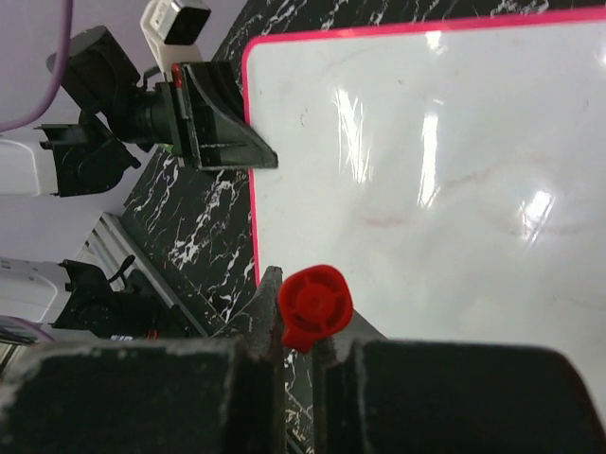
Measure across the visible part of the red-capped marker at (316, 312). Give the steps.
Real span ~ 1.6 cm
Edge pixels: (312, 268), (319, 338)
Apparent span = sqrt((319 - 312)**2 + (338 - 268)**2) = 70 px
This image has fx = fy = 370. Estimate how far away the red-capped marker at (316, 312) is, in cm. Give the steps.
Depth = focal length * real span / apparent span = 370 * 1.6 / 70 = 8.5 cm
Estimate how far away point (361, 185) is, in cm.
29.5
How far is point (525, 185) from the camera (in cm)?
21.5
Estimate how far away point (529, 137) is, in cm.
20.7
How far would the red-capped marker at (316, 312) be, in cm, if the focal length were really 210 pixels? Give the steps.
Depth = focal length * real span / apparent span = 210 * 1.6 / 70 = 4.8 cm
